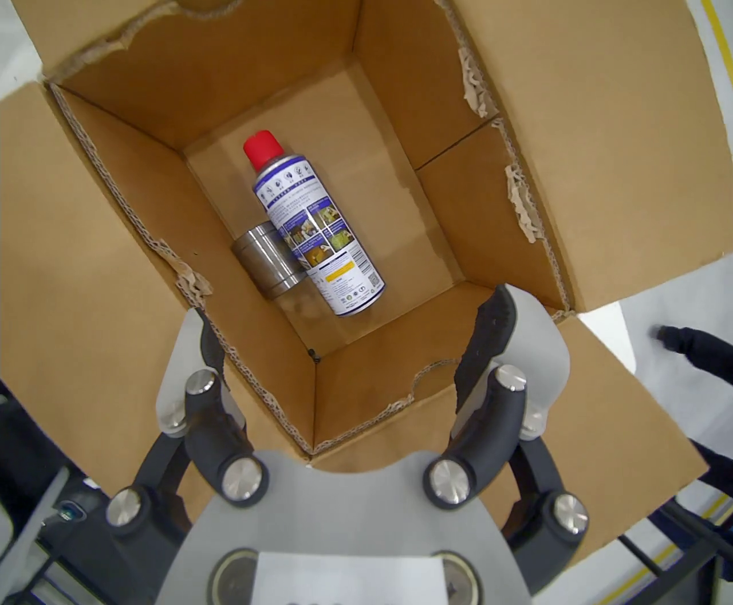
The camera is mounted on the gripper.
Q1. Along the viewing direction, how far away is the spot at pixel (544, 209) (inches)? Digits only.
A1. 6.9

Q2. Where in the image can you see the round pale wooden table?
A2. not in frame

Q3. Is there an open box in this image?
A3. yep

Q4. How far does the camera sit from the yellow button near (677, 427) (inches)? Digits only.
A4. not in frame

